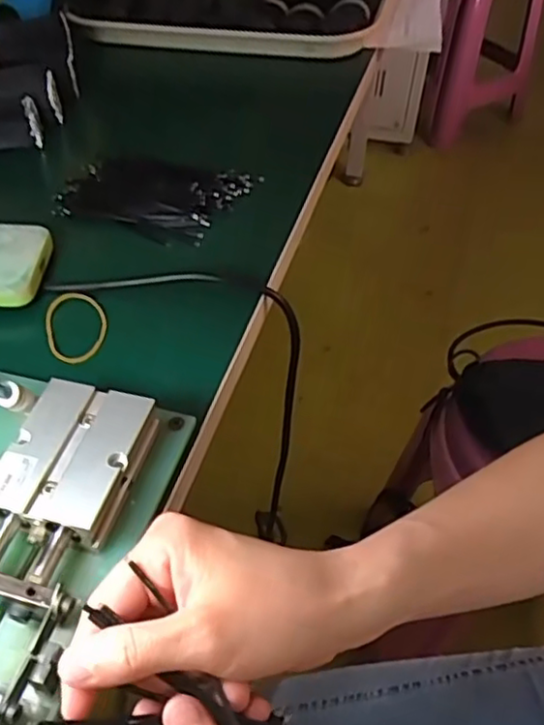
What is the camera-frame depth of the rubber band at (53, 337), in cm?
38.2
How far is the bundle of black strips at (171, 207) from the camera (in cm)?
45.6
